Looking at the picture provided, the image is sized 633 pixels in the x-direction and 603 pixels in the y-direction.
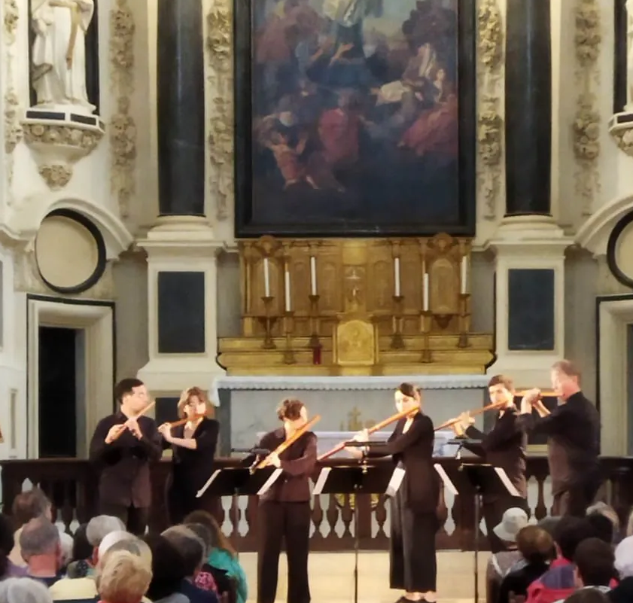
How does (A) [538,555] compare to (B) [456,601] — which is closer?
(A) [538,555]

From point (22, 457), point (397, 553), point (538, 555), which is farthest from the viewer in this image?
point (22, 457)

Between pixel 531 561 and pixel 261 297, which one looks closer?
pixel 531 561

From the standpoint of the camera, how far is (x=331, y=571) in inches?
544

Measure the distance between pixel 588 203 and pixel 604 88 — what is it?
117cm

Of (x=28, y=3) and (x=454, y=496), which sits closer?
(x=454, y=496)

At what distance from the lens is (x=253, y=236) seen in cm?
1893

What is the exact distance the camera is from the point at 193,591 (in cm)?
749

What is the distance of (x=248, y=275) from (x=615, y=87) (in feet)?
13.5

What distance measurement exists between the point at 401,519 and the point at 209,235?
693 cm

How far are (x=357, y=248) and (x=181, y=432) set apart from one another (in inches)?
145

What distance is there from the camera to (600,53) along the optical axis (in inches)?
742

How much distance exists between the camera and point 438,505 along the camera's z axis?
482 inches

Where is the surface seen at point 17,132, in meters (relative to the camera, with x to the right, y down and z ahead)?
(-2.85, -1.61, 17.88)

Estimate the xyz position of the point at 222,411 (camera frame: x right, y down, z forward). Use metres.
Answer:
(-0.89, 1.04, 17.74)

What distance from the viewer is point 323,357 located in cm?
1829

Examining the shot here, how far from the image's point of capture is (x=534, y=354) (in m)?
18.3

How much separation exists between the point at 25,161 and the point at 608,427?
6.30 m

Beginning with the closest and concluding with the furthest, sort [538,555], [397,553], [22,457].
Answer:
1. [538,555]
2. [397,553]
3. [22,457]

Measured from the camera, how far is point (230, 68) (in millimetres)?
19116

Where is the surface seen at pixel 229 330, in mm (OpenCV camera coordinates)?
(-876, 297, 18981)

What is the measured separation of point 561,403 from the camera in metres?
11.8

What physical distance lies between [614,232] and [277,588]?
7.12m
